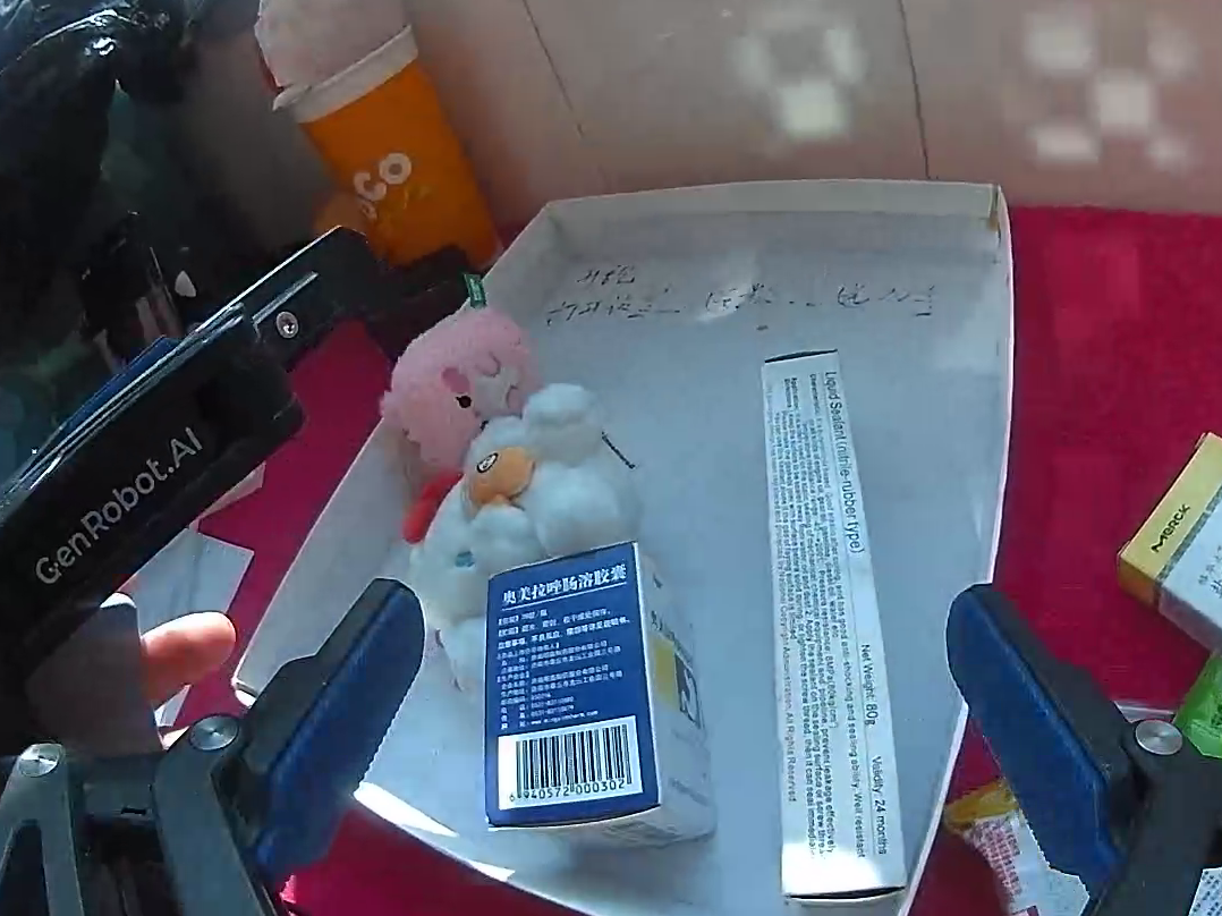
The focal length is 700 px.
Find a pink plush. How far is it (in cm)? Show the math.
Position in the image: (456, 374)
Opposite edges: (406, 438), (514, 322)
Size in pixels = √((514 − 406)² + (438 − 322)²) = 158 px
Physical size ≈ 7.0 cm
Distance = focal length × physical size ÷ size in pixels = 700 × 7.0 ÷ 158 = 31.0 cm
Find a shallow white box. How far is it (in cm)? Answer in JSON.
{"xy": [772, 198], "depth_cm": 33.8}
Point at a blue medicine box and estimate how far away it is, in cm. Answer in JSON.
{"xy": [578, 687], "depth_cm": 17.4}
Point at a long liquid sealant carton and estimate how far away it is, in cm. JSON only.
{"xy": [830, 608], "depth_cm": 17.7}
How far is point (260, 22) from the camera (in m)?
0.270
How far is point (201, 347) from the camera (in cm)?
9.0
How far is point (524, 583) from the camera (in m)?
0.202
